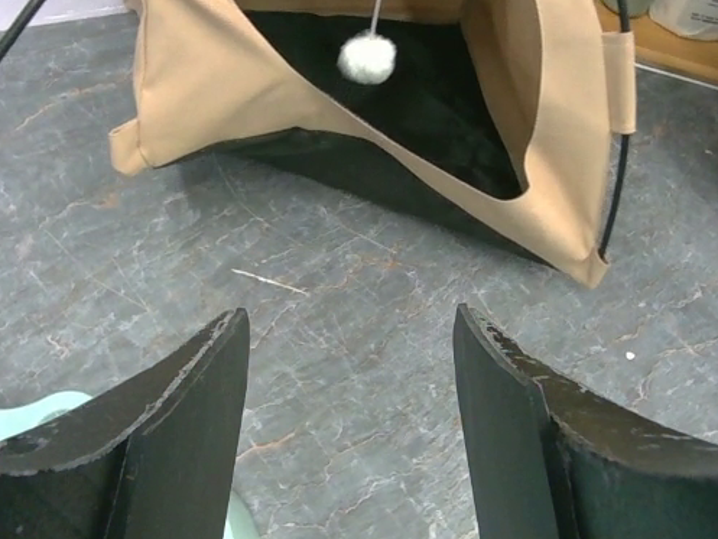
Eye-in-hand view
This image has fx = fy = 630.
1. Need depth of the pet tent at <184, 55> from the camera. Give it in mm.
Depth: 371 mm.
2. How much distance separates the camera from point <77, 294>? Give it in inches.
19.9 in from the camera.
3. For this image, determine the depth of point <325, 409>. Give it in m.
0.477 m from the camera.
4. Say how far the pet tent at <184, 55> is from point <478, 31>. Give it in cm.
Roughly 26.7 cm in a straight line.
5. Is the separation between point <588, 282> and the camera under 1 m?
Yes
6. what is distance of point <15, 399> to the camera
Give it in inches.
It's about 18.0 in away.
